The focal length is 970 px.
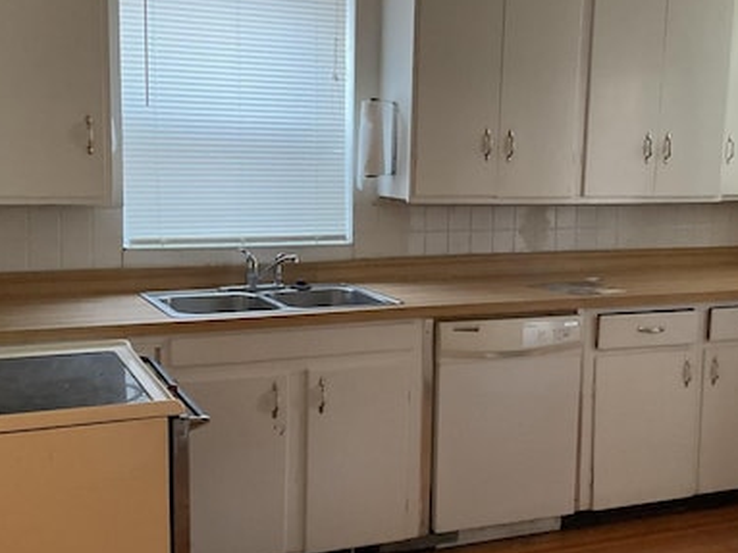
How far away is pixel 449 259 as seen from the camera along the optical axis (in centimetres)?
390

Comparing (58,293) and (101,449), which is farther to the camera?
(58,293)

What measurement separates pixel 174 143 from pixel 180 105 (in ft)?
0.45

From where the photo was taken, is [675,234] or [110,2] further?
[675,234]

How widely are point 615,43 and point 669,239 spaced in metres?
1.03

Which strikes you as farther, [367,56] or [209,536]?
[367,56]

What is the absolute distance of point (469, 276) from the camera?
12.9 ft

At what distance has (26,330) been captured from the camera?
8.79ft

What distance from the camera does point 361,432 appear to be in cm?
318

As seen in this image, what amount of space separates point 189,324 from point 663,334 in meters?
1.80

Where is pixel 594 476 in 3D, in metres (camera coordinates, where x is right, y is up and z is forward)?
(0.83, -0.74, 3.59)

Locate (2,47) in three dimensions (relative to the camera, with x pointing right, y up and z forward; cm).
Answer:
(-109, 68, 289)

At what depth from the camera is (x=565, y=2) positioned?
3658 millimetres

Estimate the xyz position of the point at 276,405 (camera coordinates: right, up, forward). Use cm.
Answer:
(-29, -41, 305)

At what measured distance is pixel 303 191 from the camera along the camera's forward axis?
3700mm

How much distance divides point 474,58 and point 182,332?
1.50m

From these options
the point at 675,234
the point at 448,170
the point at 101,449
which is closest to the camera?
the point at 101,449

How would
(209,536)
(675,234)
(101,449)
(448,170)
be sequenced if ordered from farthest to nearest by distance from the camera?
(675,234), (448,170), (209,536), (101,449)

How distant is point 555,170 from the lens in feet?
12.3

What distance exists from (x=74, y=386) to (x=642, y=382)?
7.36 feet

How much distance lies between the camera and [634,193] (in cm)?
390

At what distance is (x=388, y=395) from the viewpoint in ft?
10.5

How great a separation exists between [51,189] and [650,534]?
2.45m
